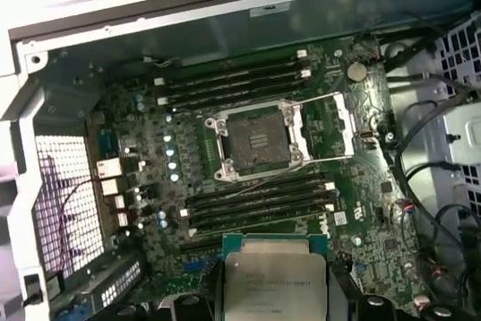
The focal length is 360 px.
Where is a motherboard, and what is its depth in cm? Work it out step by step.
Location: (268, 141)
Edges: (132, 201), (390, 173)
Apparent size = sqrt((390 - 132)^2 + (201 - 173)^2) = 260 px
Actual size ≈ 27.2 cm
Distance = focal length * actual size / apparent size = 360 * 27.2 / 260 = 37.7 cm
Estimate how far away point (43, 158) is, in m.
0.27
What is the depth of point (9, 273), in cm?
38.8
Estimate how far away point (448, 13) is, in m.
0.36
